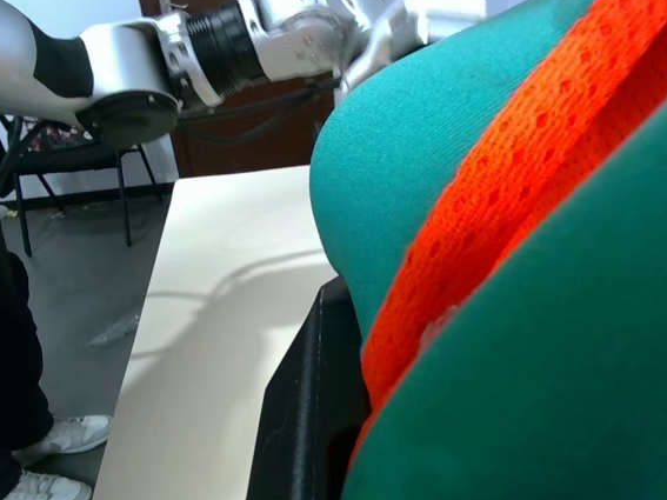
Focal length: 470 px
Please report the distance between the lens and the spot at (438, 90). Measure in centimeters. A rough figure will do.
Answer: The camera is 7 cm from the spot at (438, 90).
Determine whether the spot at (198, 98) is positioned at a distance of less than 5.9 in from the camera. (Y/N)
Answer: N
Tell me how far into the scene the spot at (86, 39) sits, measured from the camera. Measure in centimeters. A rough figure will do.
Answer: About 30 cm.
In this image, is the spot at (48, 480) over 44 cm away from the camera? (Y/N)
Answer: Y
